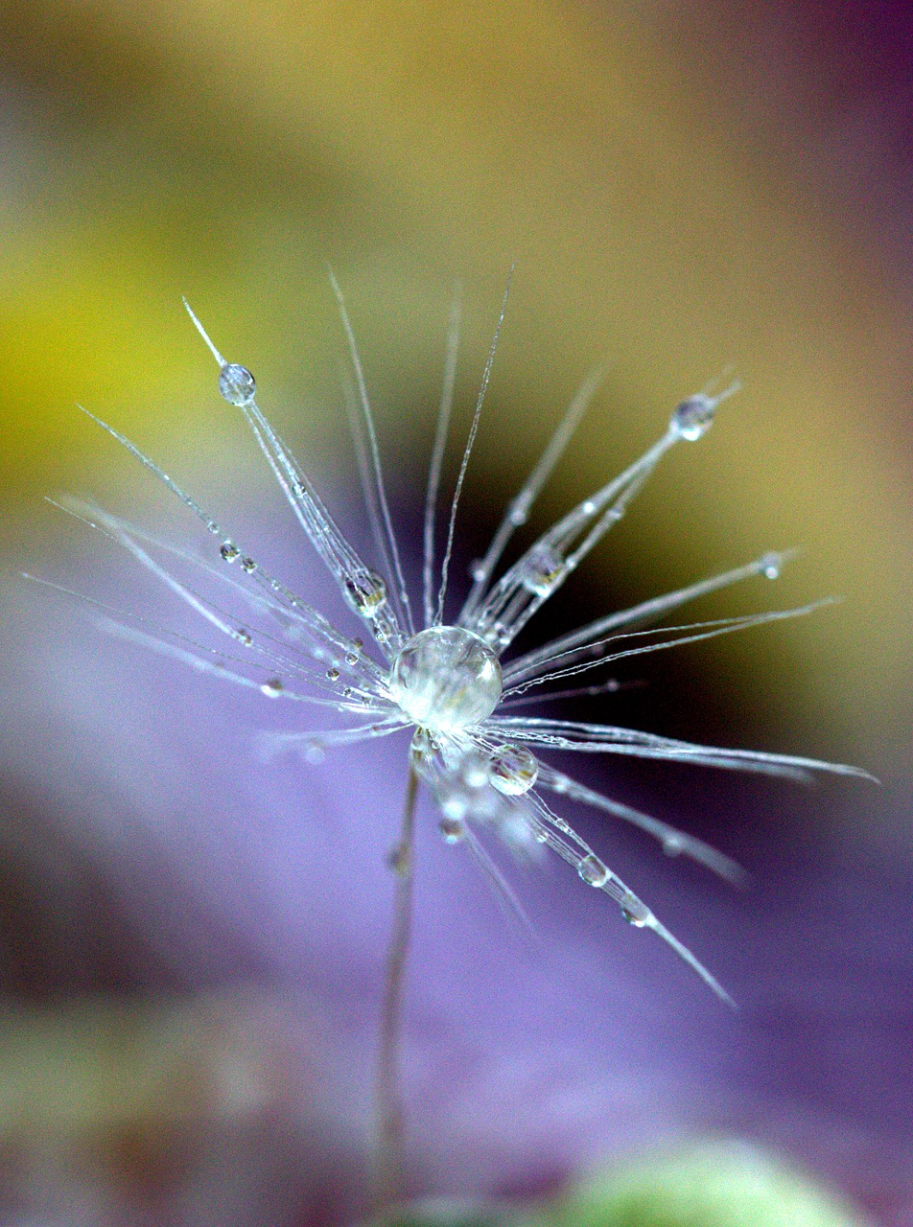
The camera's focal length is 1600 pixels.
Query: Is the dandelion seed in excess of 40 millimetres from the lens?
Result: No
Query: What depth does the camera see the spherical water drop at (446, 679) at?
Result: 19 millimetres
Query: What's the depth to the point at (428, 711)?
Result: 19 millimetres
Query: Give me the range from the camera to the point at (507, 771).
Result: 19 millimetres
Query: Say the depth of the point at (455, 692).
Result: 19 millimetres
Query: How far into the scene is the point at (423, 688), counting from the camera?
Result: 19 millimetres
